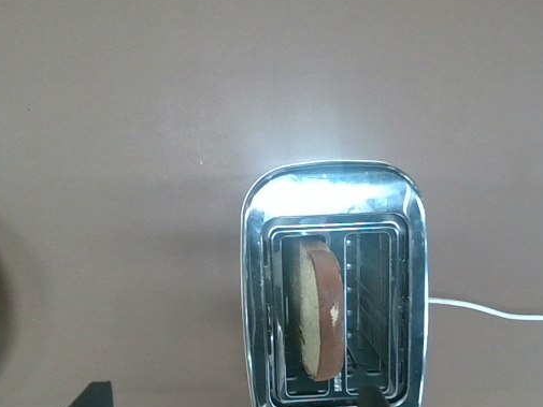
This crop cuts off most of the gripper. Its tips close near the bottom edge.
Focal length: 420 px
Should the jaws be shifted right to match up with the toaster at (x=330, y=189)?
yes
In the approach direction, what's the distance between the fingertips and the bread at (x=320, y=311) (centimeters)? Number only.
12.9
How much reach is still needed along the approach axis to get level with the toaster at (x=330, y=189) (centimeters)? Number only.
17.5
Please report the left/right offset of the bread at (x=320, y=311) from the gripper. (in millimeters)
50 right
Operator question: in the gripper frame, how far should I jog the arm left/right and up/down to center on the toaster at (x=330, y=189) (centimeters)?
6.2 right, 8.2 up
